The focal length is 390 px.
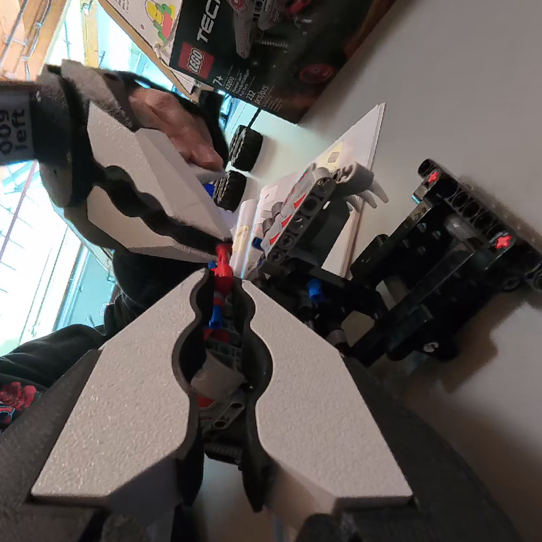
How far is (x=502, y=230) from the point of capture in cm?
13.7

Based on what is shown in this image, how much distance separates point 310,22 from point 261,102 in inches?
3.73

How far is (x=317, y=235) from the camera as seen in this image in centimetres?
15.9

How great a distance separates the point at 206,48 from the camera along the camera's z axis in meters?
0.359

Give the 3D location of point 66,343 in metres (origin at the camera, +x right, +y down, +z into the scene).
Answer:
(-0.243, 0.087, 0.419)

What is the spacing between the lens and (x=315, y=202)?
0.146m

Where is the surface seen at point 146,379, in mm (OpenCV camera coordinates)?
(-28, 25, 81)

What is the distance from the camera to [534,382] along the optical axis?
122 millimetres

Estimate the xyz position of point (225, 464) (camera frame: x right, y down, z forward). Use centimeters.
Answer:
(-4.0, 16.5, 30.6)

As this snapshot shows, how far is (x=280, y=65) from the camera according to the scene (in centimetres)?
36.6

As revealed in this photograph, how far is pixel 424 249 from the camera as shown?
166mm

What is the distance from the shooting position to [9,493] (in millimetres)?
54

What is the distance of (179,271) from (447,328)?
0.768 ft

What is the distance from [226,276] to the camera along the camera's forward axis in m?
0.147
